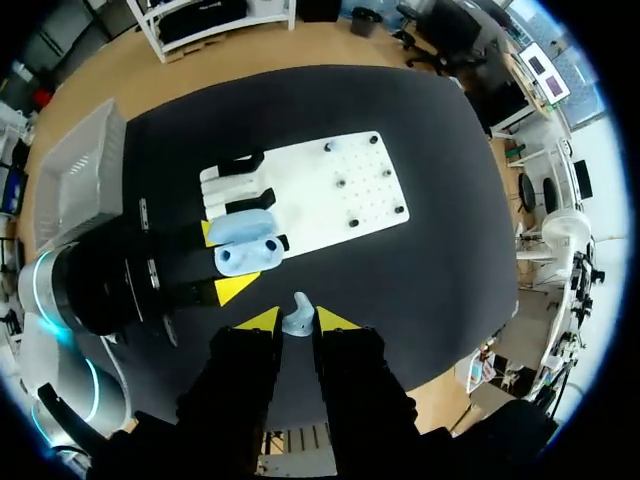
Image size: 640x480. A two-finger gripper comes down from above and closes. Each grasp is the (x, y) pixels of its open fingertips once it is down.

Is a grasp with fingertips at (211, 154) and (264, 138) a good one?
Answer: No

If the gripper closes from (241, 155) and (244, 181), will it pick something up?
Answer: Yes

